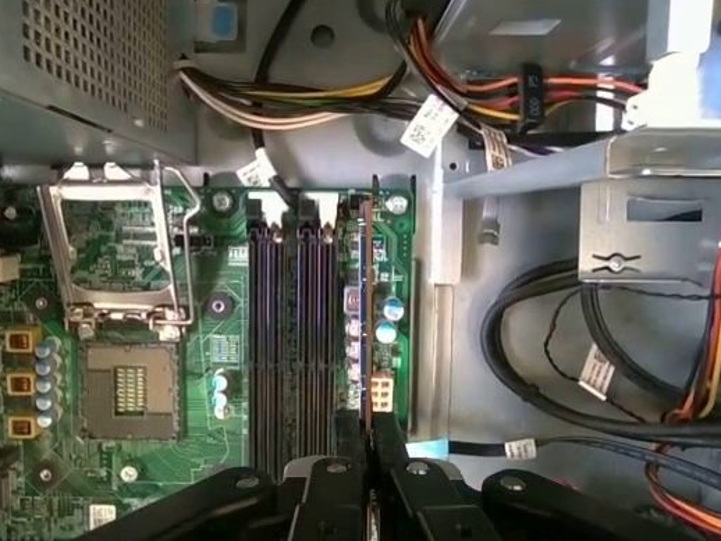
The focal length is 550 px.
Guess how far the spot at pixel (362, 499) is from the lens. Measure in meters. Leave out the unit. 0.102
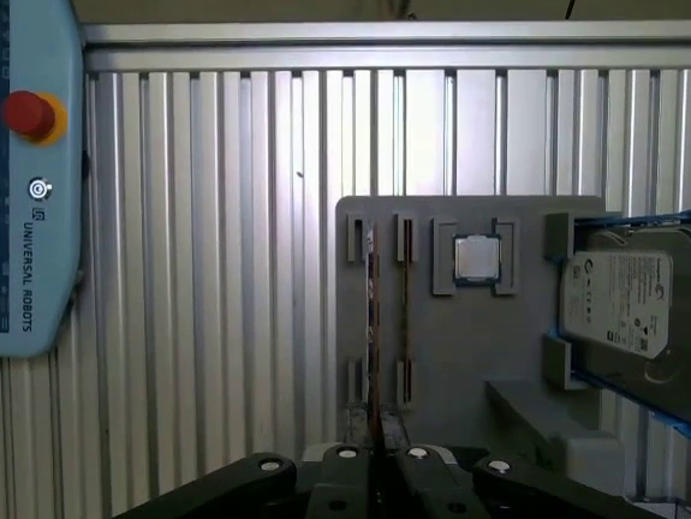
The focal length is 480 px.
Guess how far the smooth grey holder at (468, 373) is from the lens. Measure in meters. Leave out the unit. 0.370
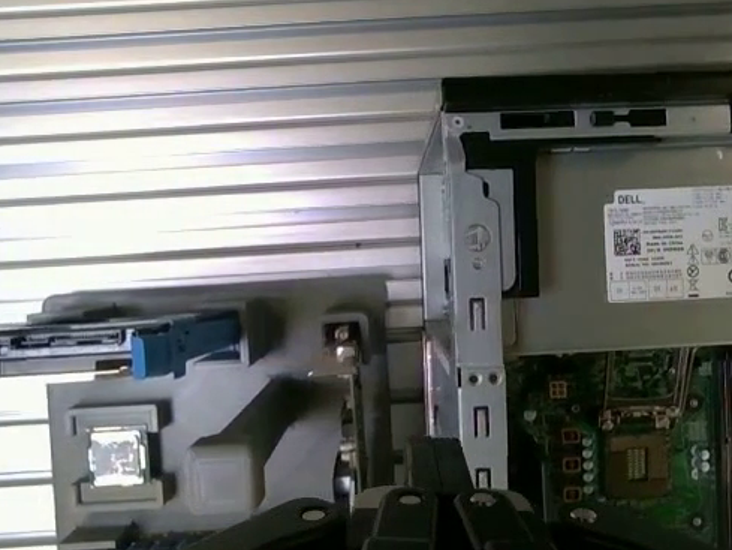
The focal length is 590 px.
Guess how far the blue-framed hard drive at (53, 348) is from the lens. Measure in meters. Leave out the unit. 0.232
